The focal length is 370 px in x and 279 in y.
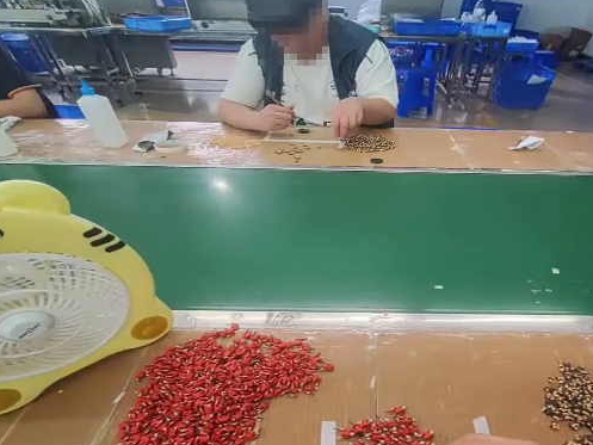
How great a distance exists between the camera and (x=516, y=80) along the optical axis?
368.6 cm

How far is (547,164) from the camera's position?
1.00 m

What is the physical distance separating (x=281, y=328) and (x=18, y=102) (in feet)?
4.59

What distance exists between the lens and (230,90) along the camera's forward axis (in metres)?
1.40

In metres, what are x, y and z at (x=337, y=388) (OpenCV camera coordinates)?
(0.047, 0.261, 0.402)

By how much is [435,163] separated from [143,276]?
0.85m

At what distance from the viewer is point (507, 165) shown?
994 mm

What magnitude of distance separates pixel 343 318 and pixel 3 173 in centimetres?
112.2

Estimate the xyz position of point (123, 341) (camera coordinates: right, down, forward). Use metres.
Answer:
(-0.210, 0.196, 0.467)

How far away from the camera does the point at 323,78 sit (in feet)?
4.30

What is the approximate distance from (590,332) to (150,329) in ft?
1.96

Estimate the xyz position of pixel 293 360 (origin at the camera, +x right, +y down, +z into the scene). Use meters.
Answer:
(-0.005, 0.229, 0.440)

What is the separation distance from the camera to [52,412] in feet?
1.37

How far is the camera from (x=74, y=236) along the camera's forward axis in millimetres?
383

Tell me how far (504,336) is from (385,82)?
1143mm

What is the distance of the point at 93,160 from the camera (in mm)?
1174

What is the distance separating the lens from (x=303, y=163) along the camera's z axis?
1071 mm
